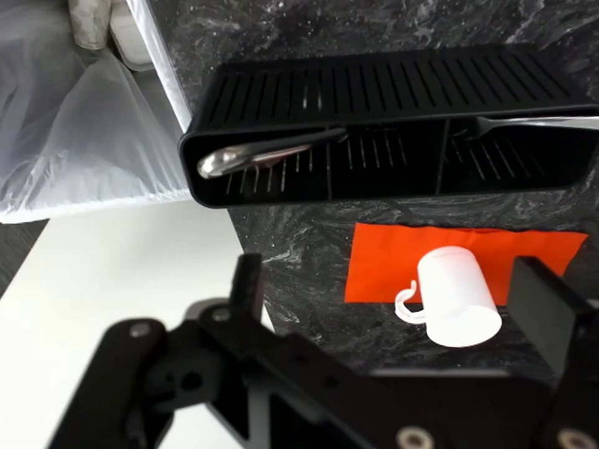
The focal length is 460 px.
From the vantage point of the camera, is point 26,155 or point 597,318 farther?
point 26,155

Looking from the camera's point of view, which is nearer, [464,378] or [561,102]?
[464,378]

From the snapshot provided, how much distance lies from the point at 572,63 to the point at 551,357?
0.307 m

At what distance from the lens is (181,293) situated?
85.2 cm

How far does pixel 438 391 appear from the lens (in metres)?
0.092

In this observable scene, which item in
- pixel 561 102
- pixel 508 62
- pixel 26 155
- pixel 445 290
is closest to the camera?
pixel 561 102

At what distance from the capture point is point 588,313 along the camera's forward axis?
0.405 ft

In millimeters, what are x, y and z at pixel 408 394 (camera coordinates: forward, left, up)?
(89, -21, -33)

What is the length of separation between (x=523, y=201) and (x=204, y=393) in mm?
428

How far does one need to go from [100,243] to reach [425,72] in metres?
0.867

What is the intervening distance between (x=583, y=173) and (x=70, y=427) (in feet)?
1.023

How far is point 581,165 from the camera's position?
0.954 feet

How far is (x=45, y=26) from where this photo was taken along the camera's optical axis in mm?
843

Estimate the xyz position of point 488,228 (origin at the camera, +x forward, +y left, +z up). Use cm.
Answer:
(49.0, -20.3, -0.4)

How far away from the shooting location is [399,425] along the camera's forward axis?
0.236 ft

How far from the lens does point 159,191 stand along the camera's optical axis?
697 millimetres

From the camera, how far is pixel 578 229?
479 millimetres

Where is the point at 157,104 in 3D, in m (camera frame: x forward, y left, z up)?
(0.850, 0.263, 0.222)

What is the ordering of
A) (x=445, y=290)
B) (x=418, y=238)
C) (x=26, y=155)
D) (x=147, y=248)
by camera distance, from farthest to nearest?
(x=147, y=248) → (x=26, y=155) → (x=418, y=238) → (x=445, y=290)

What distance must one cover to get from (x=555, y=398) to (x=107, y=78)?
0.957 metres

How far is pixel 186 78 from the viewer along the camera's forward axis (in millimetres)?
384

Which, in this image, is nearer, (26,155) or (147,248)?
(26,155)

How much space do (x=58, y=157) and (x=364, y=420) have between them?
2.567 feet
